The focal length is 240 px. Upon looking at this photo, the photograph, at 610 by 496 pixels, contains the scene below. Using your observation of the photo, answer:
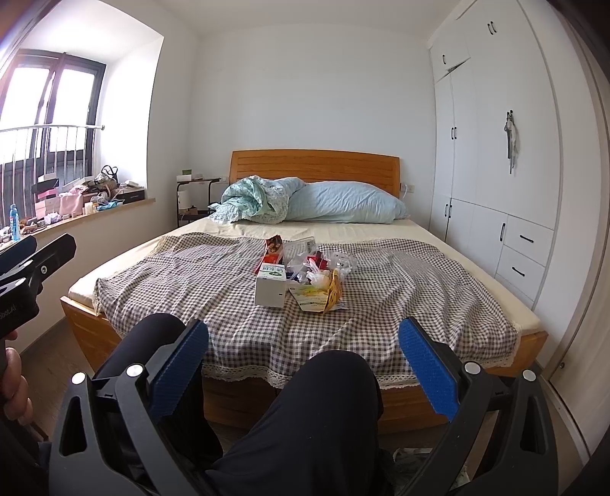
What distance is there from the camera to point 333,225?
5.182 feet

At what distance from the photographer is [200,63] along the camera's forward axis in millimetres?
1938

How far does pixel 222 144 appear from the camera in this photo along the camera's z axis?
2257 mm

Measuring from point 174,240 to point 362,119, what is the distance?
208.9 centimetres

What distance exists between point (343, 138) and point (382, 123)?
45.7cm

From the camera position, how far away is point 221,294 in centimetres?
60.4

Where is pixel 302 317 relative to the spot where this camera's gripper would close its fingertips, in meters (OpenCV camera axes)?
(-0.004, 0.118, 0.424)

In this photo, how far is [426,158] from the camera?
2.123 meters

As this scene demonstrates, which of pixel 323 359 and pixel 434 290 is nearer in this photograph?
pixel 323 359

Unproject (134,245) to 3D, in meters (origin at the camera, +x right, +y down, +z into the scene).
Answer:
(-1.435, -0.065, 1.616)

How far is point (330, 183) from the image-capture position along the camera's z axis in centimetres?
178.4

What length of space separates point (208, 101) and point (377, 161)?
1989 millimetres

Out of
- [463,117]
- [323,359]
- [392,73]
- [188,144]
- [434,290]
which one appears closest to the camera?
[323,359]

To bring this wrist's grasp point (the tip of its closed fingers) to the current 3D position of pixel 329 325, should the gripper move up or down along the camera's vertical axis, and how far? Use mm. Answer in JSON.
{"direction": "down", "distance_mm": 131}

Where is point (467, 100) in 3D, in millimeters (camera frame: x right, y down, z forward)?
(1378, -1285, 1297)

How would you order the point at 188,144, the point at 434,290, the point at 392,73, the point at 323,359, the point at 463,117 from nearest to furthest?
1. the point at 323,359
2. the point at 434,290
3. the point at 463,117
4. the point at 392,73
5. the point at 188,144

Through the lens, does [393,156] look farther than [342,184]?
Yes

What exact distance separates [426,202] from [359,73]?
1.584 meters

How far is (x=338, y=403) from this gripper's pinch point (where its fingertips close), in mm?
195

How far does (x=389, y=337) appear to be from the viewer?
1.567 ft

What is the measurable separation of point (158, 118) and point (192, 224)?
1.215m

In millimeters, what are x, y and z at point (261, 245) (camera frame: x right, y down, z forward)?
(-202, -39, 1123)

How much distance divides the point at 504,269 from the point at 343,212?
3.944 feet

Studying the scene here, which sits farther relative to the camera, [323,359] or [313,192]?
[313,192]

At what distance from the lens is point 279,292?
1.773 ft

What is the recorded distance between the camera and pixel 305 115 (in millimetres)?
2113

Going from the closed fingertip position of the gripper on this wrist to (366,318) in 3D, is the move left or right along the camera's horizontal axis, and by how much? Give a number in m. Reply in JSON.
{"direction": "right", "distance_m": 0.154}
